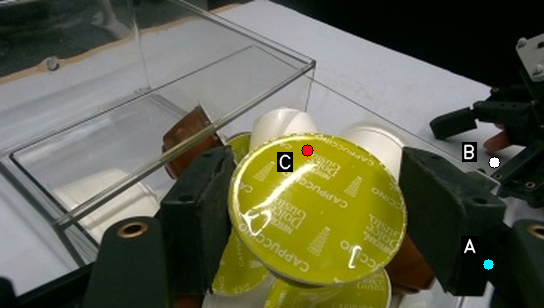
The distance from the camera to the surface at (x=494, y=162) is 352 millimeters.
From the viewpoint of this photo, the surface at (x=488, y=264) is 71 millimeters away.
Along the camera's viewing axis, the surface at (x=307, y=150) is 99 millimeters out.
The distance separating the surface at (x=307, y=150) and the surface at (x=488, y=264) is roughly 54 millimeters.
